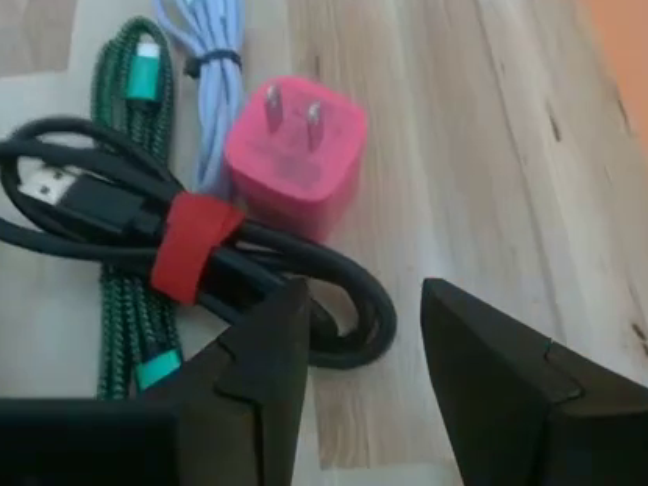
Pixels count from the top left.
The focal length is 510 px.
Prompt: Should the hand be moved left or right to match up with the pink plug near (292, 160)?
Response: left

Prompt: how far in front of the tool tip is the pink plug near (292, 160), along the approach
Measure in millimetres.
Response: 39

